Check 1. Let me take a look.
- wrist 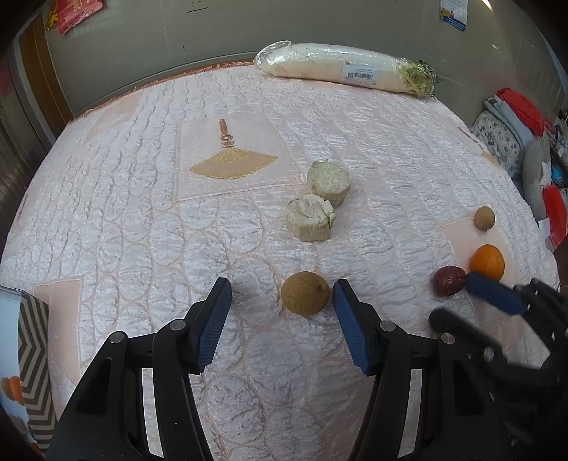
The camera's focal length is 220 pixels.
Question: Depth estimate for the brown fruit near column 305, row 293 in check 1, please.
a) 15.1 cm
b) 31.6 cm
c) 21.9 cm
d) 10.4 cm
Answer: d) 10.4 cm

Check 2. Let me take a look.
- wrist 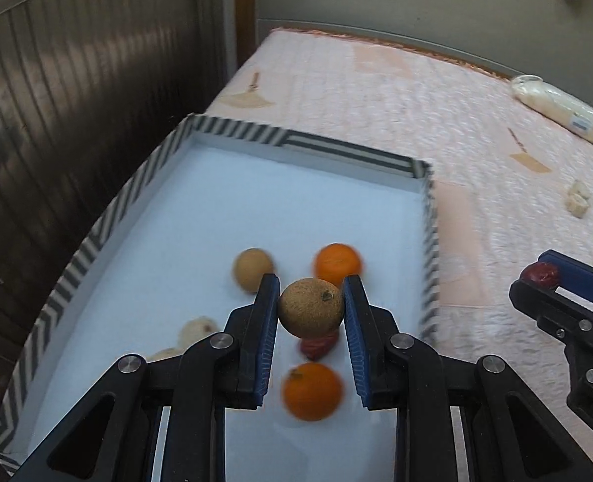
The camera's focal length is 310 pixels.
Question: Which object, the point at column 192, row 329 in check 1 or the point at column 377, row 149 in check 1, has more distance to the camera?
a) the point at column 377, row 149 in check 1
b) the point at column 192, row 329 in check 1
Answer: a) the point at column 377, row 149 in check 1

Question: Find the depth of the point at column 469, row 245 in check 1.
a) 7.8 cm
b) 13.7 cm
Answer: b) 13.7 cm

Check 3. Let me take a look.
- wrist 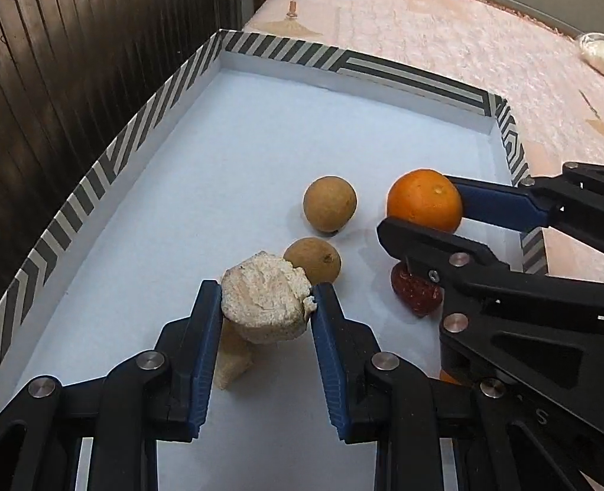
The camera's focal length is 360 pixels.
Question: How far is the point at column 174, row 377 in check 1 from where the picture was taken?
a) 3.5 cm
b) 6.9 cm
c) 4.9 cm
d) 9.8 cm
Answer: c) 4.9 cm

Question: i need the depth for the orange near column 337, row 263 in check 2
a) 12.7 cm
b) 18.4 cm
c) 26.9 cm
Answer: b) 18.4 cm

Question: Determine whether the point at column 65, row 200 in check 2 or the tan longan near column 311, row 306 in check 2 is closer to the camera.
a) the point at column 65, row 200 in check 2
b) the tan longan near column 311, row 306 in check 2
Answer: b) the tan longan near column 311, row 306 in check 2

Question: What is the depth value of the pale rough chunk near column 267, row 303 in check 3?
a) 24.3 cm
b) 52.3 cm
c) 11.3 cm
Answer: c) 11.3 cm

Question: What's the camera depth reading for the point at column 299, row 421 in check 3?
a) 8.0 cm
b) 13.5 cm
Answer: b) 13.5 cm

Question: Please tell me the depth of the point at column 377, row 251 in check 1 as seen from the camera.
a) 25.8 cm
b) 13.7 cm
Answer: b) 13.7 cm

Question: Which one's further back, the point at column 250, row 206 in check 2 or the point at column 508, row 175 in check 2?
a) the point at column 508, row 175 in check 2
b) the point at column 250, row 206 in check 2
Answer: a) the point at column 508, row 175 in check 2

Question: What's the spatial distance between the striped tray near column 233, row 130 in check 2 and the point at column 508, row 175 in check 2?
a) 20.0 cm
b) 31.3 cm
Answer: b) 31.3 cm

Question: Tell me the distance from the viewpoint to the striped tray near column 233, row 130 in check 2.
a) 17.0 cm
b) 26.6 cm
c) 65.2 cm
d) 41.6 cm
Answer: b) 26.6 cm

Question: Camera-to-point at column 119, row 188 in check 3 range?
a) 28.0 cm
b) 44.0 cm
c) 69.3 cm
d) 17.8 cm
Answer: d) 17.8 cm

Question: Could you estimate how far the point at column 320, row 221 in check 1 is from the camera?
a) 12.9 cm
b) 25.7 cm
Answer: a) 12.9 cm

